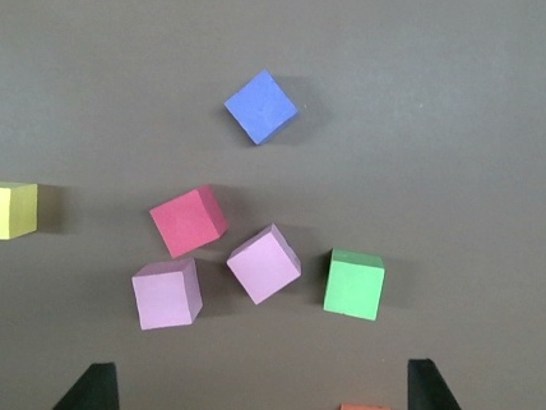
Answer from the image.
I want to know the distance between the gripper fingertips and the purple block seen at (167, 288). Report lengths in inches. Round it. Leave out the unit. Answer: 16
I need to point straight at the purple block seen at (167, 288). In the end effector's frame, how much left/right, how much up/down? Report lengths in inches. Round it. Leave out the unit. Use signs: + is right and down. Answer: -5, 4
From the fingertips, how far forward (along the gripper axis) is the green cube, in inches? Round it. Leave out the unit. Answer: 15
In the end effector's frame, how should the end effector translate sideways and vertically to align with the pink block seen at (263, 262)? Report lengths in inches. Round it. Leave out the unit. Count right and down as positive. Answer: -1, 3
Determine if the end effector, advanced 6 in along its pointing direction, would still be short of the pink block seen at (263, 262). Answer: Yep.
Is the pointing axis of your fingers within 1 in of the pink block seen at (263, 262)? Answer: Nope.
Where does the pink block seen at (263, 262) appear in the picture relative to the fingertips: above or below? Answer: Above.
